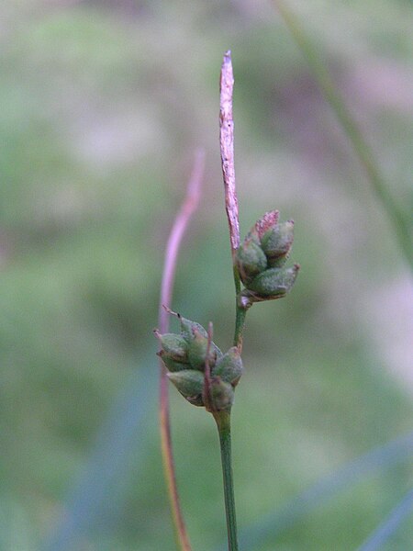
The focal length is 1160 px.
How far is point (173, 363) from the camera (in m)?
0.07
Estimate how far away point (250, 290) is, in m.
0.07
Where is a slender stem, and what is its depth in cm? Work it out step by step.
Location: (230, 178)
Edge pixels: (225, 54), (239, 346)
Size in pixels = sqrt((239 - 225)^2 + (346 - 54)^2) = 292 px
Real size ≈ 1.9 cm
Distance = focal length * real size / size in pixels = 1160 * 1.9 / 292 = 7.5 cm
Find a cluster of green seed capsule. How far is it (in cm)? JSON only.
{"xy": [194, 364], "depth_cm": 7.2}
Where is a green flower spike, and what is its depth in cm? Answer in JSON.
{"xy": [266, 261], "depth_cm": 7.3}
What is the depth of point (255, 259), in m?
0.07
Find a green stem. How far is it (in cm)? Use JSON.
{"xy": [227, 476], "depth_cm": 7.0}
